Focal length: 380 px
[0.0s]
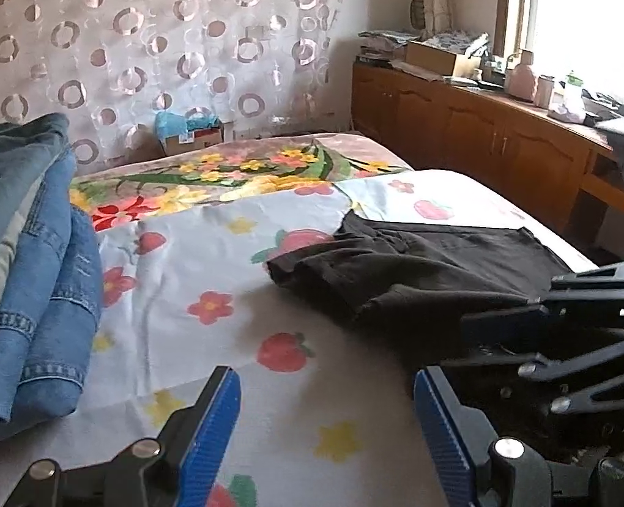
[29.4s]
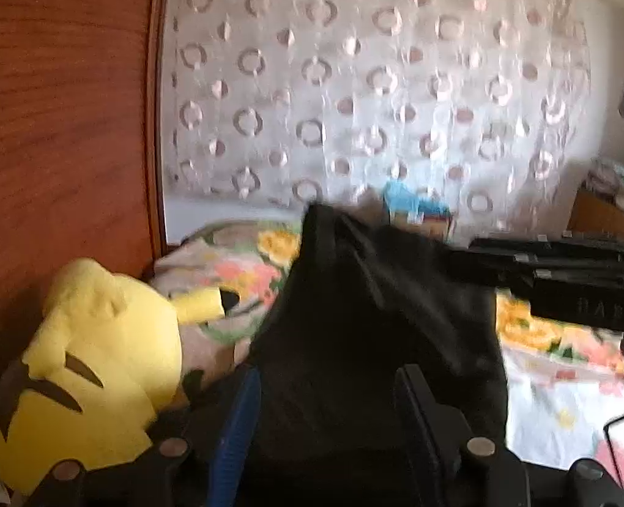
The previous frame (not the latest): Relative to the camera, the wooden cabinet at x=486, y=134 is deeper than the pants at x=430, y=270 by 1.14 metres.
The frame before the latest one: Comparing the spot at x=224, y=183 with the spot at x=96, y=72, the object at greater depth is the spot at x=96, y=72.
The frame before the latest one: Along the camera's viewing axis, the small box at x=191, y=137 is 1.69 metres out.
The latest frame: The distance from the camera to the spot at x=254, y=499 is 0.12 metres.
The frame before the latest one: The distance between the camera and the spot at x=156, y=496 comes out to 0.06 metres.
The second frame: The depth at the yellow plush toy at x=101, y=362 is 0.40 metres.
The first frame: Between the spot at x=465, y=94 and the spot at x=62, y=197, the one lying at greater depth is the spot at x=465, y=94.
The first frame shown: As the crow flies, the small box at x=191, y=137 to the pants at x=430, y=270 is 1.69 metres.
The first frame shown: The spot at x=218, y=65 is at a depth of 1.74 metres.
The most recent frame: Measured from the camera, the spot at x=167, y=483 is 0.06 metres away.
